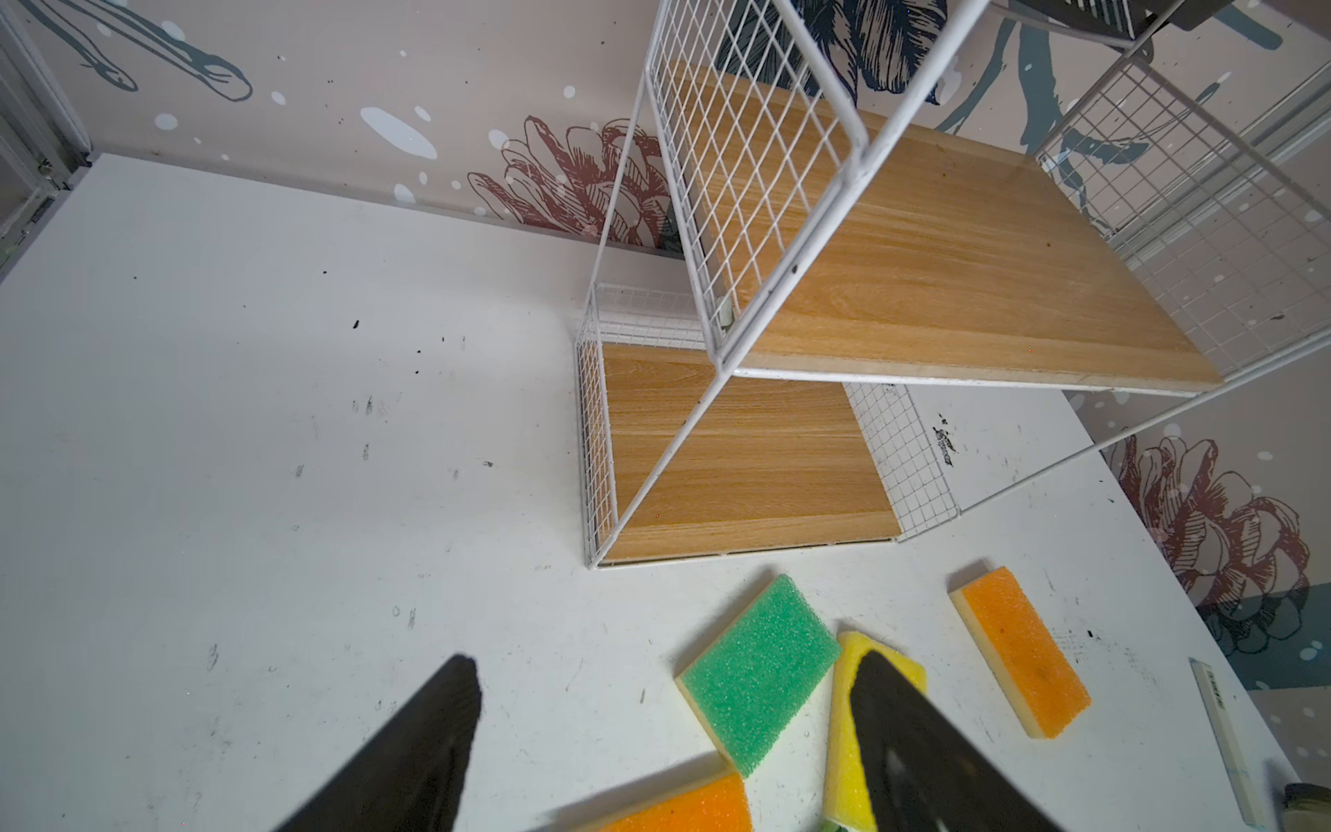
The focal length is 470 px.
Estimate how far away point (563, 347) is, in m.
0.44
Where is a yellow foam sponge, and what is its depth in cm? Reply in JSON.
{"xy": [843, 760], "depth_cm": 32.5}
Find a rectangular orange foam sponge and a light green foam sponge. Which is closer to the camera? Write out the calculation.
Rectangular orange foam sponge: pixel (1042, 686), depth ≈ 40.3 cm
Light green foam sponge: pixel (746, 686), depth ≈ 32.6 cm
Depths: 32.6 < 40.3
Closer: light green foam sponge
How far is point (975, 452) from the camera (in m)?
0.56
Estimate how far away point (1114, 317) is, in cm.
25.3
